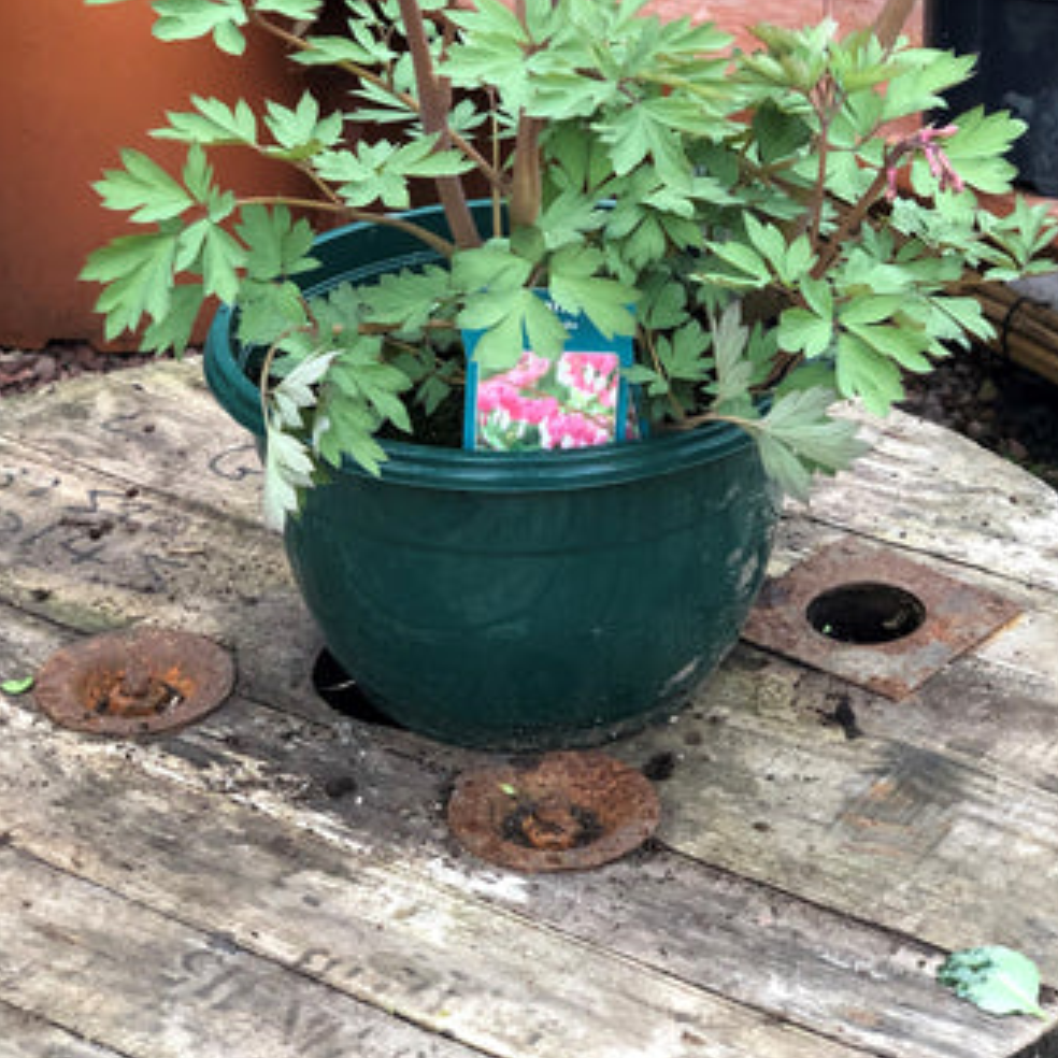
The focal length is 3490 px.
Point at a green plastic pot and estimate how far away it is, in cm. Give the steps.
Pixel: (517, 566)
Opposite edges: (208, 379), (737, 637)
Apparent span = √((737 - 208)² + (637 - 379)²) = 589 px
Actual span ≈ 28.7 cm
Distance = focal length · actual span / apparent span = 3490 · 28.7 / 589 = 170.1 cm
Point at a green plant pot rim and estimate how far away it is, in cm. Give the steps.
Pixel: (456, 462)
Opposite edges: (217, 314), (714, 462)
Apparent span = √((714 - 217)² + (462 - 314)²) = 519 px
Actual span ≈ 24.6 cm
Distance = focal length · actual span / apparent span = 3490 · 24.6 / 519 = 165.4 cm
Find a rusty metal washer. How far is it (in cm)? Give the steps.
Pixel: (553, 811)
Opposite edges: (449, 814), (659, 808)
Apparent span = √((659 - 449)² + (814 - 808)²) = 210 px
Actual span ≈ 10.3 cm
Distance = focal length · actual span / apparent span = 3490 · 10.3 / 210 = 171.2 cm
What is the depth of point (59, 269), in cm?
307.9
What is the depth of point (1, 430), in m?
2.084
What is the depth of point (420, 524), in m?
1.671
